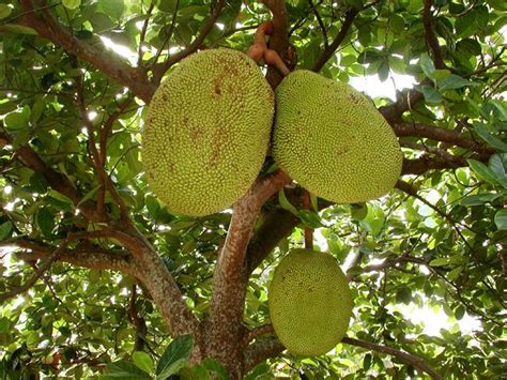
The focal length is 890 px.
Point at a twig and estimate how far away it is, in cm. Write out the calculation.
Position in the image: (440, 136)
Endpoints: (390, 123), (494, 151)
Apparent span = √((494 − 390)² + (151 − 123)²) = 108 px
Real span ≈ 31.6 cm
Depth = focal length × real span ÷ apparent span = 890 × 31.6 ÷ 108 = 260.4 cm
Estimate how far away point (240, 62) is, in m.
2.470
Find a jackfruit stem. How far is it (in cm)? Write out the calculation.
Position in the image: (306, 227)
Endpoints: (306, 191), (309, 248)
Apparent span = √((309 − 306)² + (248 − 191)²) = 57 px
Real span ≈ 20.1 cm
Depth = focal length × real span ÷ apparent span = 890 × 20.1 ÷ 57 = 313.8 cm
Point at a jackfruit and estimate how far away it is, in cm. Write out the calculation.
Position in the image: (208, 132)
Endpoints: (180, 213), (233, 50)
Apparent span = √((233 − 180)² + (213 − 50)²) = 171 px
Real span ≈ 45.1 cm
Depth = focal length × real span ÷ apparent span = 890 × 45.1 ÷ 171 = 234.7 cm
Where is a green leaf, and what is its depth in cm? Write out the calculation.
Position in the image: (454, 82)
Endpoints: (436, 84), (478, 84)
Apparent span = 478 − 436 = 42 px
Real span ≈ 10.2 cm
Depth = focal length × real span ÷ apparent span = 890 × 10.2 ÷ 42 = 216.1 cm
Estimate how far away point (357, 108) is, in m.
2.528
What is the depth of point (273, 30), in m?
2.596
